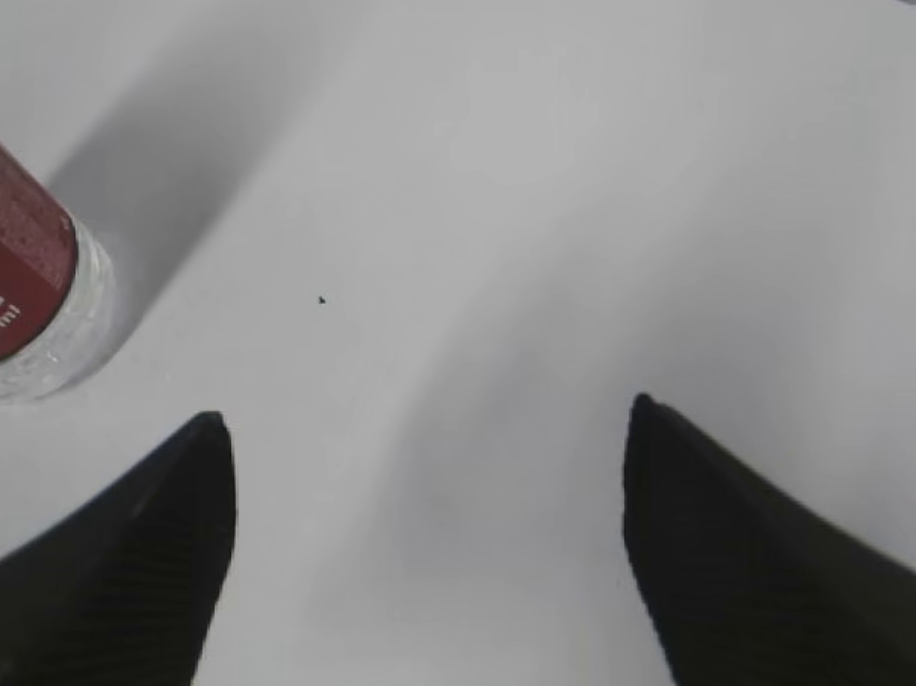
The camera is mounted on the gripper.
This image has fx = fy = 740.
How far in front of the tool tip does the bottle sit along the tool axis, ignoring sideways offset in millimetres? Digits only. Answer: 84
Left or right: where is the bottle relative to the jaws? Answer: left
